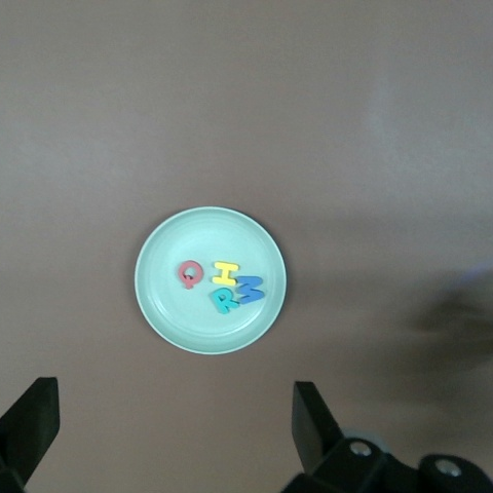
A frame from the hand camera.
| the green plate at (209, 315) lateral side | Right. |
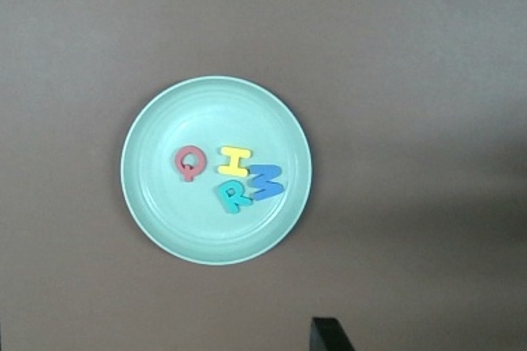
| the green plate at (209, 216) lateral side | Right. |
